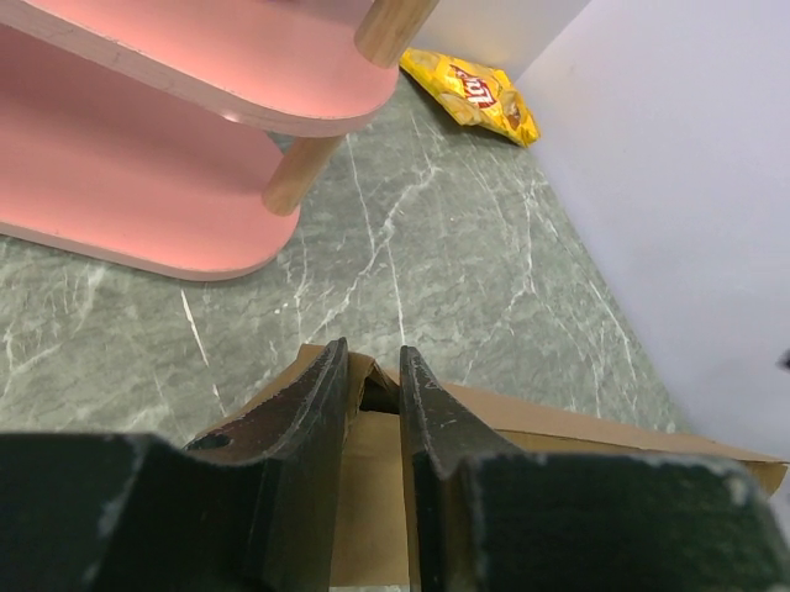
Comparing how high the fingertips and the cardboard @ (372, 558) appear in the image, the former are higher.
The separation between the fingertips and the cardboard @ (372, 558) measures 8.0 centimeters.
